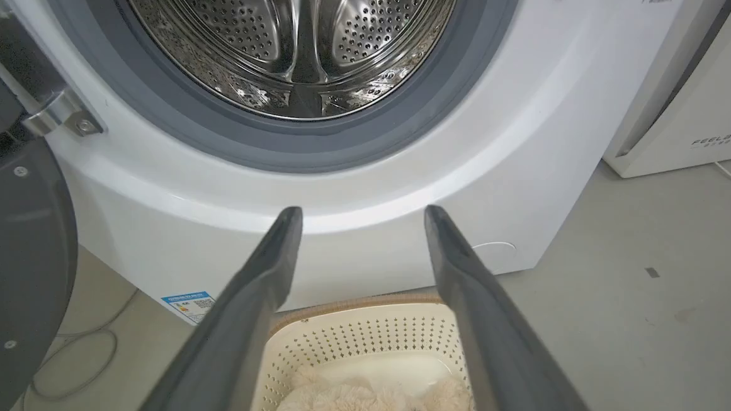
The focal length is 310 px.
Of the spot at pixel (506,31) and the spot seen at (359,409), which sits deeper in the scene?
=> The spot seen at (359,409)
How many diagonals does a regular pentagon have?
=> A regular pentagon has five diagonals.
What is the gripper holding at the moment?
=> The gripper isn't holding anything.
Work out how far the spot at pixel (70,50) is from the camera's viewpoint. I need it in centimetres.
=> 22.0 cm
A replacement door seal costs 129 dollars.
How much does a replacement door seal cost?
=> A replacement door seal costs 129 dollars.
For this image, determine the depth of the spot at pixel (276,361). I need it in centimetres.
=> 41.0 cm
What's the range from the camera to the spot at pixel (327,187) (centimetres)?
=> 35.5 cm
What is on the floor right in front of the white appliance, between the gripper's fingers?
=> A cream-coloured basket
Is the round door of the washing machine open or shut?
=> Open
